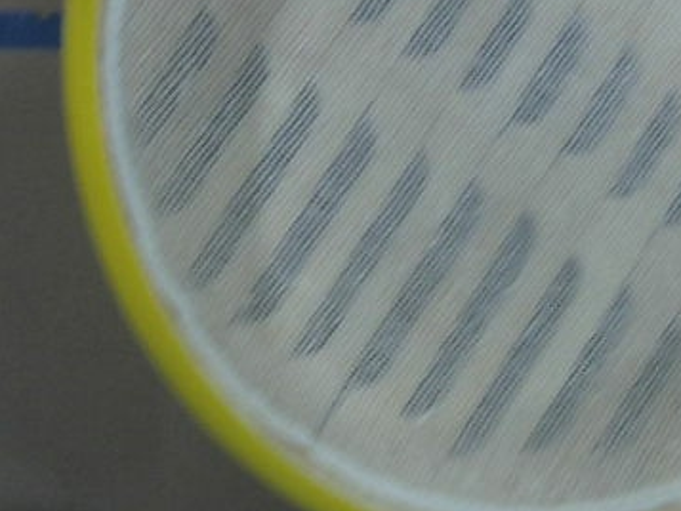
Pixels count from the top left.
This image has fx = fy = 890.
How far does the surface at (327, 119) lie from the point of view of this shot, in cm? Somewhere near 21.4 cm.
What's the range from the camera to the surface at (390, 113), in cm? Estimated at 21.6 cm.
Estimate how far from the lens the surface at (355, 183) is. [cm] It's roughly 21.7 cm from the lens.
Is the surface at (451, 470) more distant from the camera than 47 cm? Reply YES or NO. NO
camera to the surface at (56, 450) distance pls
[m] Looks like 0.236 m.
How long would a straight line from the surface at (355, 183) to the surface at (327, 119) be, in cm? Close to 1.7 cm.
